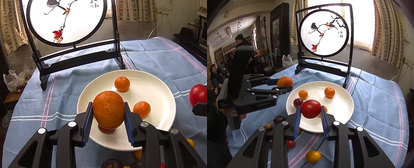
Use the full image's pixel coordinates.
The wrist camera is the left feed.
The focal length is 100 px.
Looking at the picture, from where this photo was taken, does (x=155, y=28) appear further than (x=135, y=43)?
Yes

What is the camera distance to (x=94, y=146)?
0.198m

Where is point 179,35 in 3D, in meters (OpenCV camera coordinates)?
(0.937, -0.594, 0.900)

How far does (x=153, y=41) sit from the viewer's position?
581mm

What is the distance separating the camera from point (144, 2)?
66.0cm

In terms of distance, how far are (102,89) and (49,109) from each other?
186 millimetres

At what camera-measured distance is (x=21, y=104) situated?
0.304 metres

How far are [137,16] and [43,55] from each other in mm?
1101

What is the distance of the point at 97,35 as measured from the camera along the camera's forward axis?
3.280 ft

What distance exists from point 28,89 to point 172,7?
1.580 m

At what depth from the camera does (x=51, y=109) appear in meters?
0.291

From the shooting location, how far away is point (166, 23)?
3.010 ft

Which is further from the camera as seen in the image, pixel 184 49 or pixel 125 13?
pixel 125 13

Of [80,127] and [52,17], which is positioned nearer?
[80,127]

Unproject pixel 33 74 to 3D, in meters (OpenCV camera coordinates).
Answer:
(-0.381, -0.047, 0.459)

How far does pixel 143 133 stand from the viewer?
71mm

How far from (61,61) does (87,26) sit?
177 mm
